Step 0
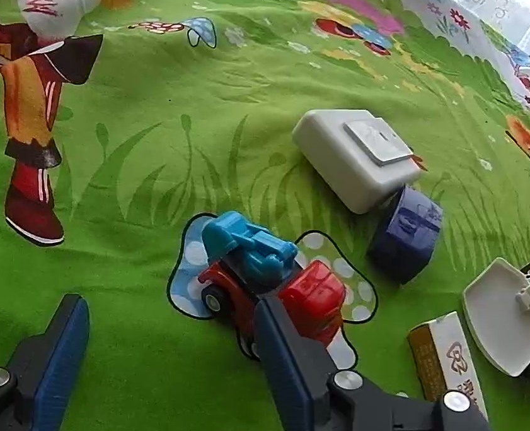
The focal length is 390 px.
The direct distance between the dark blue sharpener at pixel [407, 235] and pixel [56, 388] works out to 16.6 cm.
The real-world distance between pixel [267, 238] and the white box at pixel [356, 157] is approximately 7.9 cm.
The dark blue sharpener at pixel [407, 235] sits 18.7 cm from the camera.
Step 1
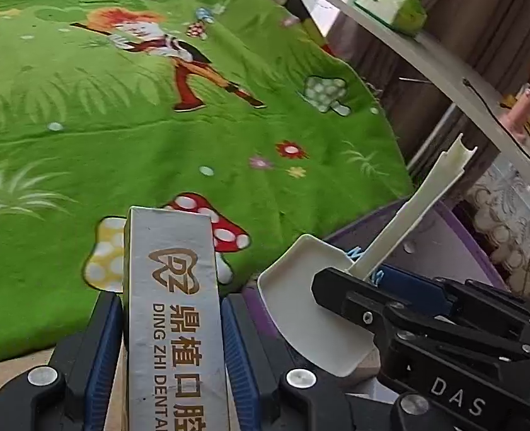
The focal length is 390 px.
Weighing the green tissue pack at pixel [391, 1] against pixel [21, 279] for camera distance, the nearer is pixel [21, 279].
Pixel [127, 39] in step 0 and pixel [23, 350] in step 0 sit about 19.0 cm from each other.
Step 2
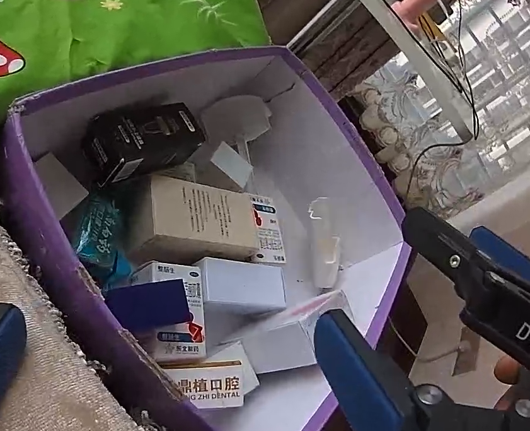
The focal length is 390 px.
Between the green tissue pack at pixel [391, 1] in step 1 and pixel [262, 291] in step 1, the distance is 63.8 cm.
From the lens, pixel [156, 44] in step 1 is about 41.4 cm away.
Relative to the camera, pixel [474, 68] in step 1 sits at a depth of 128.7 cm.
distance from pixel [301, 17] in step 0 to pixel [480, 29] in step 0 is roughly 42.8 cm
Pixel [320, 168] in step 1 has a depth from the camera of 37.3 cm.
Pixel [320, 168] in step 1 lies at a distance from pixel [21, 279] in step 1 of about 28.1 cm.
